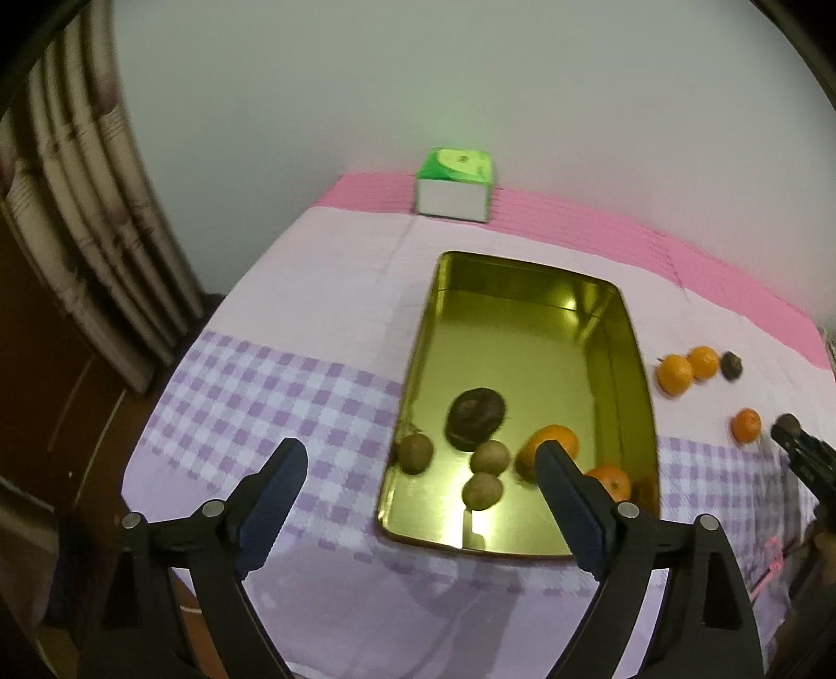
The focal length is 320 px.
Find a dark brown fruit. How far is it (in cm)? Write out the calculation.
Pixel: (475, 412)
Endpoints: (454, 400), (493, 434)
Size in the image = √((493 − 454)² + (434 − 400)²) = 52 px
Real size ≈ 3.5 cm
Depth = focal length × real size ÷ size in the image = 320 × 3.5 ÷ 52 = 21.5 cm
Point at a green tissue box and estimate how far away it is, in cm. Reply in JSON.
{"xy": [453, 183], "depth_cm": 35.5}
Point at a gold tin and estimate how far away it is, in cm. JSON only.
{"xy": [522, 269], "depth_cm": 27.3}
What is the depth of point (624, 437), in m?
0.211
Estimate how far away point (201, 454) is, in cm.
20.8
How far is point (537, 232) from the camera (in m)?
0.388
